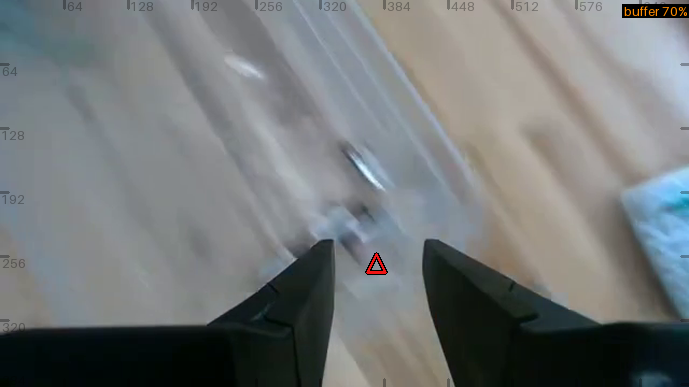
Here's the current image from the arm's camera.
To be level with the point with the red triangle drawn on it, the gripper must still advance 15.9 cm.
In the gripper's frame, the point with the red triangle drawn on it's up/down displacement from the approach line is 10.2 cm down.
